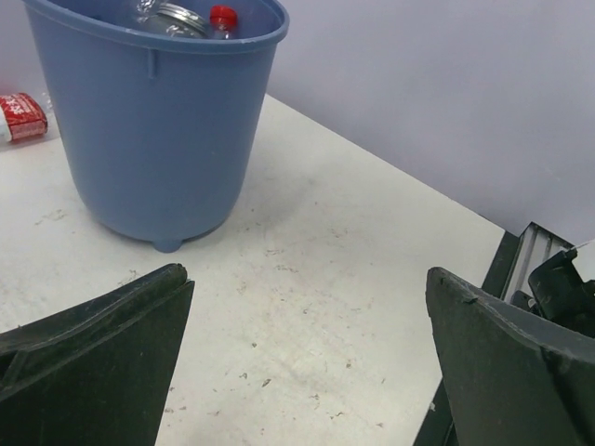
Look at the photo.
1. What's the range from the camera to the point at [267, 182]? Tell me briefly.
Approximately 65.6 centimetres.
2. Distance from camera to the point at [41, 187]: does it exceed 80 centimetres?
no
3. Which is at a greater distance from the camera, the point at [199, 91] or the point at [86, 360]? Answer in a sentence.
The point at [199, 91] lies farther out.
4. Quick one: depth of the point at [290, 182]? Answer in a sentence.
The point at [290, 182] sits about 67.0 centimetres away.
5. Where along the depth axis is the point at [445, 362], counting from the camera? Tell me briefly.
Somewhere near 12.3 centimetres.
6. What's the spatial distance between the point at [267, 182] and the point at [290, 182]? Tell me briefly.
Around 4.0 centimetres.
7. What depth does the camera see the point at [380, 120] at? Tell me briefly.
Somewhere near 81.5 centimetres.
